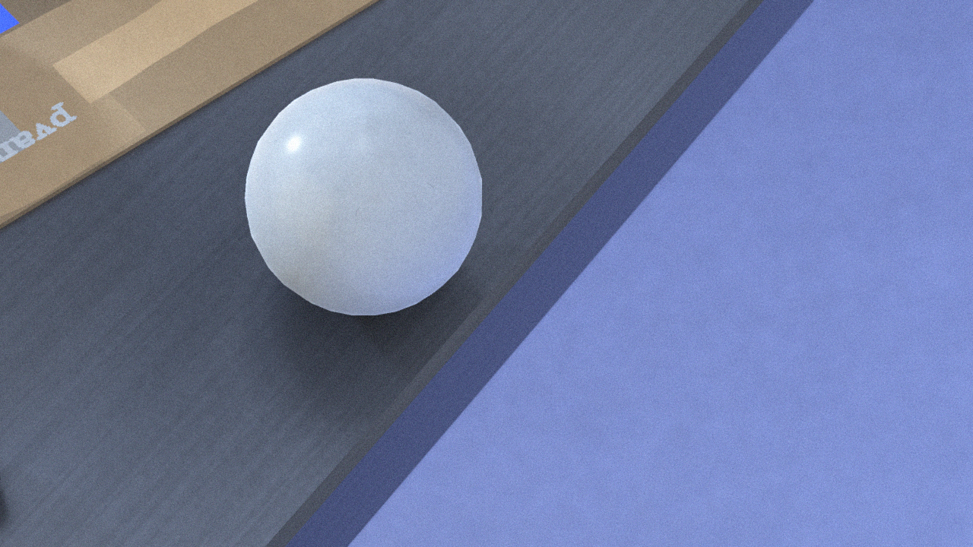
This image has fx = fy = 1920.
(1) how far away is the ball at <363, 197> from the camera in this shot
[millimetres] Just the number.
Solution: 325
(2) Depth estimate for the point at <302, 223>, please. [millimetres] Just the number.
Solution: 328
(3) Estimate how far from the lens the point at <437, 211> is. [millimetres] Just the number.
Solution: 330
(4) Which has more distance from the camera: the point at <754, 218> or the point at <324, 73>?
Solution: point at <754, 218>
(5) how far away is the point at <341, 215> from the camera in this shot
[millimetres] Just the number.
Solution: 326
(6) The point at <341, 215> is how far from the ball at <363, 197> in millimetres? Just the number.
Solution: 5
